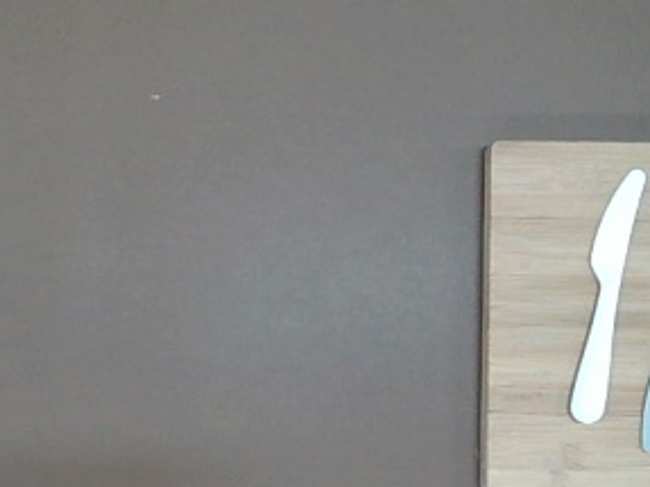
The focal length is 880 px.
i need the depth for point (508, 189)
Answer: That's 61.4 centimetres.
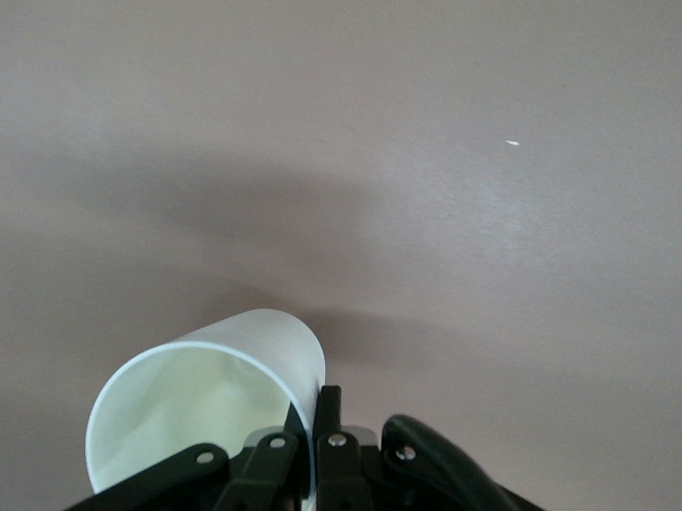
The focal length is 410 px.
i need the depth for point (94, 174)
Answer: That's 23.5 centimetres.
